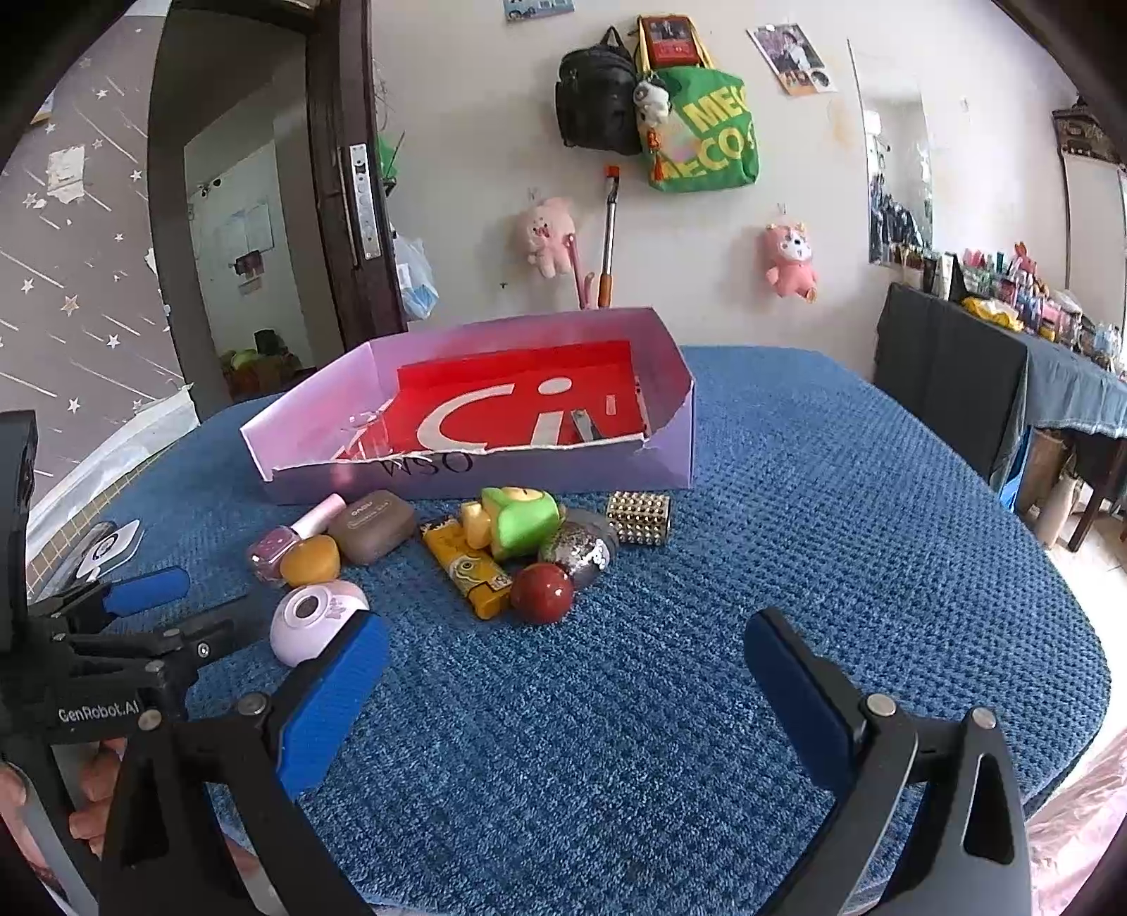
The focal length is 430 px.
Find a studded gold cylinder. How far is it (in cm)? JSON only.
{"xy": [639, 516], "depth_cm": 20.1}
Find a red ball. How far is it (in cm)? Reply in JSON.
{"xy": [542, 592], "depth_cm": 17.0}
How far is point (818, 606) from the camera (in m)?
0.16
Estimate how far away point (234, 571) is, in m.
0.22
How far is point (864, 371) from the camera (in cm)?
119.9
